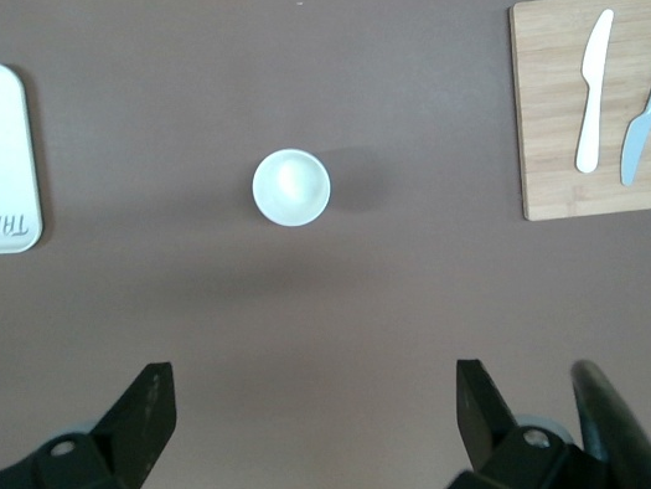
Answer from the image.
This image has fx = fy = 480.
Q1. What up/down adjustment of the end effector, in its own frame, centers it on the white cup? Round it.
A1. Up by 0.03 m

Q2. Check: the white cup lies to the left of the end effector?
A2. Yes

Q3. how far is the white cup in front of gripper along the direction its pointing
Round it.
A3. 0.33 m

